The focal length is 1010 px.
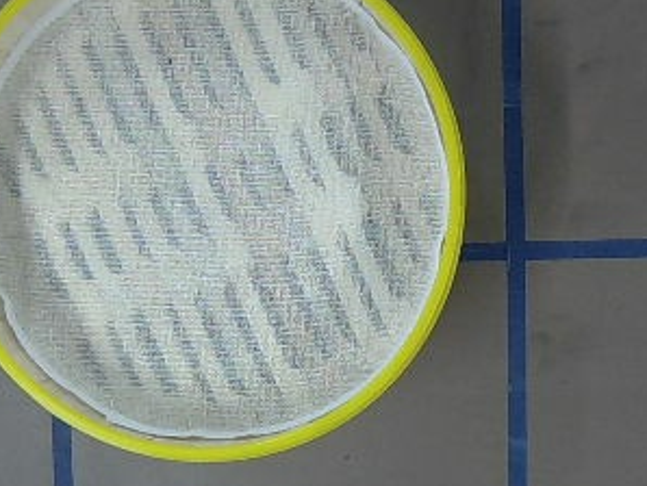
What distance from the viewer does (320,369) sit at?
1.484 ft

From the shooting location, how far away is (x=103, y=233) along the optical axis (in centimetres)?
46.2

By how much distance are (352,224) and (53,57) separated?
0.147 m

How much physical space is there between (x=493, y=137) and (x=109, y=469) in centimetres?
27.1

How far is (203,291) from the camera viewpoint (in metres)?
0.459

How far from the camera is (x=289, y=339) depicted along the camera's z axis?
455 mm

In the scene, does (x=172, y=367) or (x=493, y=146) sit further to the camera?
(x=493, y=146)

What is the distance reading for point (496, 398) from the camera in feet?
1.744

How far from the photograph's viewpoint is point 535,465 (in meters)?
0.529

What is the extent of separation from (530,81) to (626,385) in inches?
6.68

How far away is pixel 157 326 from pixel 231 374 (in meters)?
0.039

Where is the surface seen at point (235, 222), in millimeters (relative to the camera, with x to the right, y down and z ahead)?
(-39, -9, 459)

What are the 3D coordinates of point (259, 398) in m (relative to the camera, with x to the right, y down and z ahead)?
(-0.029, 0.070, 0.454)

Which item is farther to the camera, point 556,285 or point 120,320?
point 556,285

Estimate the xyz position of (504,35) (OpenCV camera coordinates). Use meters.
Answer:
(0.095, -0.109, 0.537)

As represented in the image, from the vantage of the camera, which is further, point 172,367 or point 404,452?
point 404,452

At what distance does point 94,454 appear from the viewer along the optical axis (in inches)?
21.55

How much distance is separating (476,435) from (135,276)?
0.200 meters

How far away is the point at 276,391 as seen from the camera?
45.4 cm

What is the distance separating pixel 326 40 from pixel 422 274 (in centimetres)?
11.0

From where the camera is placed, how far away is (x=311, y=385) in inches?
17.79
